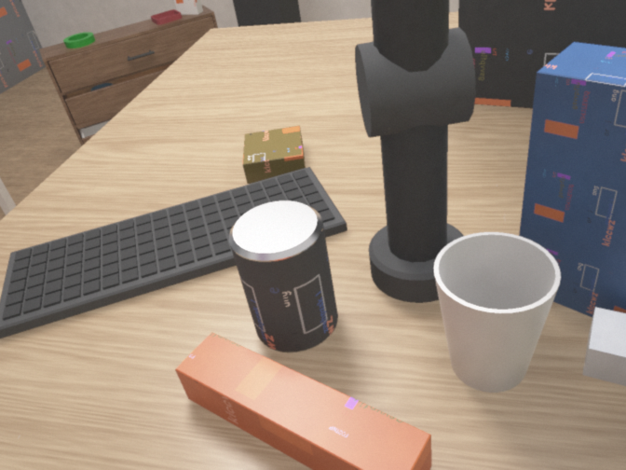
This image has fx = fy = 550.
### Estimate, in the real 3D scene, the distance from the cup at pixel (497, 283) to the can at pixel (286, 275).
162 millimetres or so.

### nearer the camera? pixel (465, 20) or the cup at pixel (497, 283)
Closer: the cup at pixel (497, 283)

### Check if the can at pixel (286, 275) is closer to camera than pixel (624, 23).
Yes

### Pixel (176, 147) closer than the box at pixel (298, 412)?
No

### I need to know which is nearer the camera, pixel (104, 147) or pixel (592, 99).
Pretty sure it's pixel (592, 99).

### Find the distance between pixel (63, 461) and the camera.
Its depth is about 415 millimetres.

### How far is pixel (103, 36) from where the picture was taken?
It's about 2155 millimetres away.

